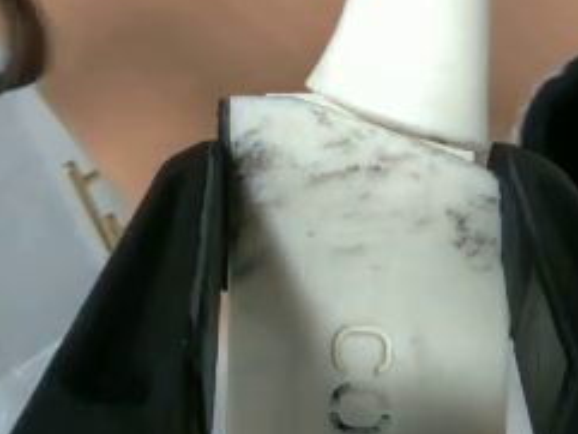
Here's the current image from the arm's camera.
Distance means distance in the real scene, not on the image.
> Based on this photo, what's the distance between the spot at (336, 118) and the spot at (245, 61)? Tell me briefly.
549mm
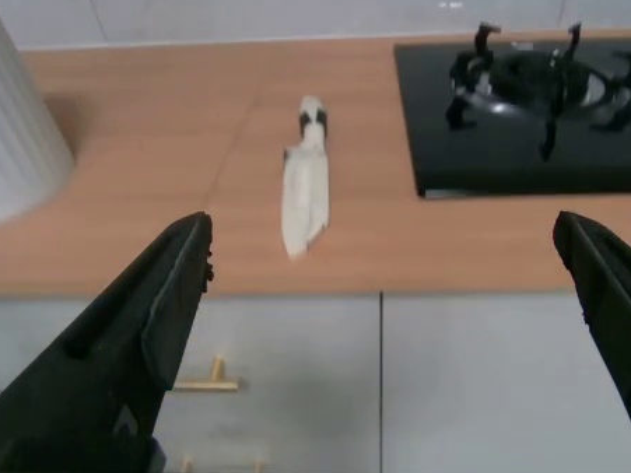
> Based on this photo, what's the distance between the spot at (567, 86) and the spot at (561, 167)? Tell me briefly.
170mm
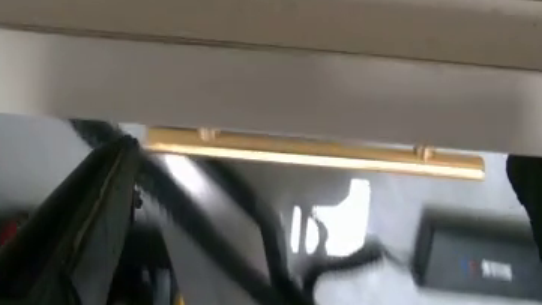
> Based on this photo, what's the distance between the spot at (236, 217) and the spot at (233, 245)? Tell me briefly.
26mm
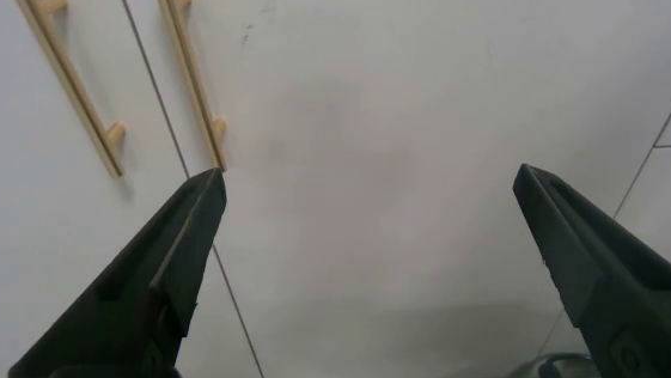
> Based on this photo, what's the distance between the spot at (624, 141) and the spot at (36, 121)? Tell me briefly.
450mm
